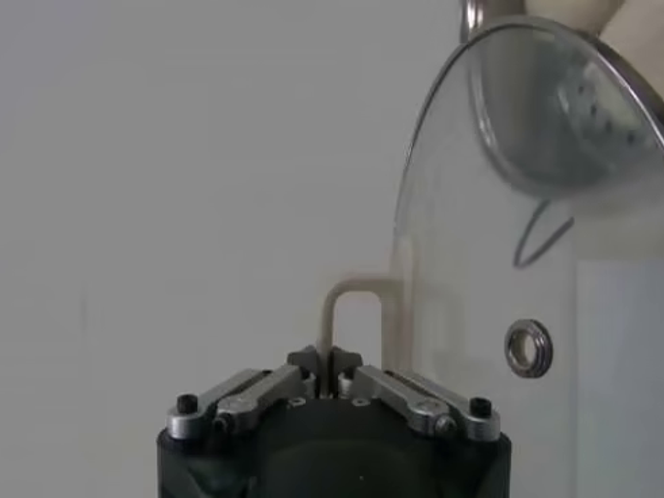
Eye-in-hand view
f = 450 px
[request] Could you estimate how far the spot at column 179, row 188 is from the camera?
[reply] around 531 millimeters
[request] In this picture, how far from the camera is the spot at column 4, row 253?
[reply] around 523 millimeters
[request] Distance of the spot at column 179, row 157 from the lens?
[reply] around 528 millimeters
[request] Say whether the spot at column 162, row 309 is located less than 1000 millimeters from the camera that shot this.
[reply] yes
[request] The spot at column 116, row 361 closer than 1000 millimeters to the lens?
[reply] yes
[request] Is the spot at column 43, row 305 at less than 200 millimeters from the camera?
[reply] no
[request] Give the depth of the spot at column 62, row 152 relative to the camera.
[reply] around 520 millimeters
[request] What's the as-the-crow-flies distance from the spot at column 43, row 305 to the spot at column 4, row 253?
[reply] around 80 millimeters
